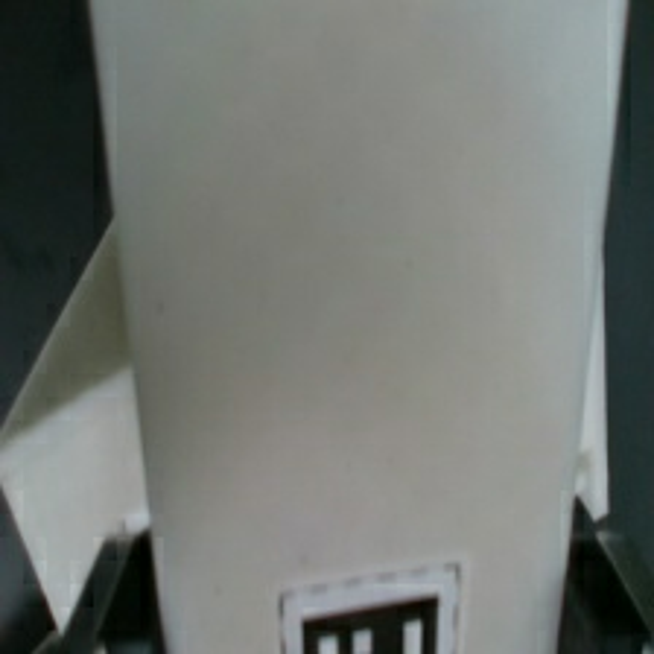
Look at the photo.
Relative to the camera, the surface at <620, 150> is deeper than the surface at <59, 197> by 3.8 centimetres.
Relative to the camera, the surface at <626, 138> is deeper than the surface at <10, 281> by 3.3 centimetres.
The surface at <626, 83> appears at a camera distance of 23.5 centimetres.
